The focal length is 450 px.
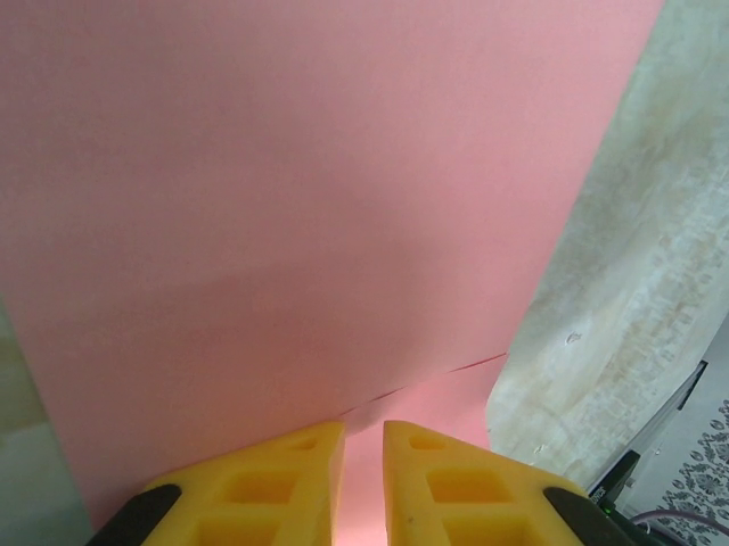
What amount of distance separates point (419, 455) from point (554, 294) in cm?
8.5

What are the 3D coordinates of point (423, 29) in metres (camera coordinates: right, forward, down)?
(0.009, 0.061, -0.034)

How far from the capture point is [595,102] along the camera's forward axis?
10.1 centimetres

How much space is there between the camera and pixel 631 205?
0.148 meters

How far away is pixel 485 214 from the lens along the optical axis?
90 millimetres

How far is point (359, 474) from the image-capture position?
0.103 meters

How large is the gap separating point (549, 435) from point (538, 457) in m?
0.014

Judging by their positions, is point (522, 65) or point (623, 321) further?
point (623, 321)

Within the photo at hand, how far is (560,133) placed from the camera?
97 mm

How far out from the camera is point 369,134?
6.4cm

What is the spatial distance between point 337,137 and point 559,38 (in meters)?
0.052

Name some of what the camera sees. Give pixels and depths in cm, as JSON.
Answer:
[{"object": "paper", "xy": [318, 193], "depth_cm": 6.3}]

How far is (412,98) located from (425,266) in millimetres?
32

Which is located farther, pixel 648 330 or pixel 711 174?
pixel 648 330

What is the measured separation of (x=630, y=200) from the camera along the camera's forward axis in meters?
0.145

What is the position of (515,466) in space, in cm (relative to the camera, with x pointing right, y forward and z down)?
(2.5, 7.0, 3.0)

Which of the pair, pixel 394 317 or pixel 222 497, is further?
pixel 394 317

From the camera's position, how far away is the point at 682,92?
13.4cm
